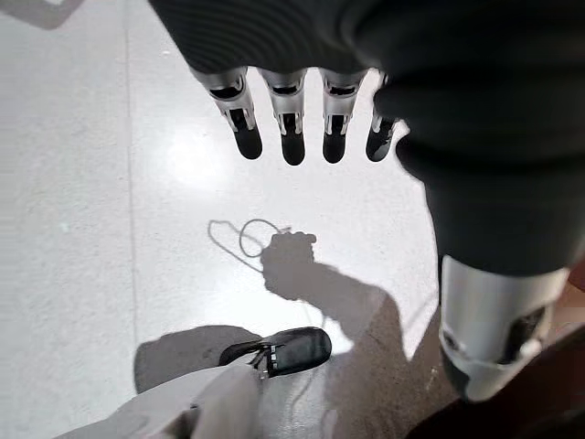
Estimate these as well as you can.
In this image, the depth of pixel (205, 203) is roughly 541 millimeters.
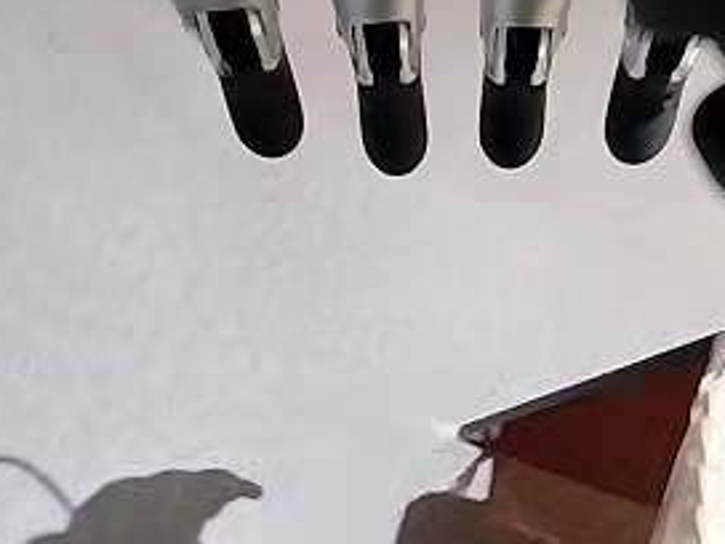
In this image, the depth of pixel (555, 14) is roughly 167 millimeters.
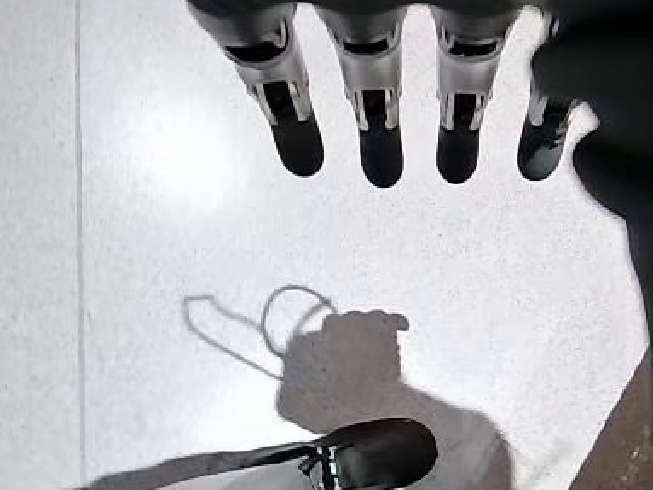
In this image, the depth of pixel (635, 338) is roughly 542 millimeters.
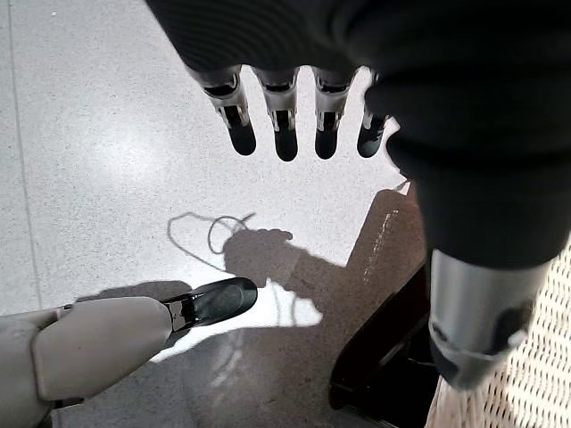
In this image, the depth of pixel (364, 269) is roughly 549 millimeters.
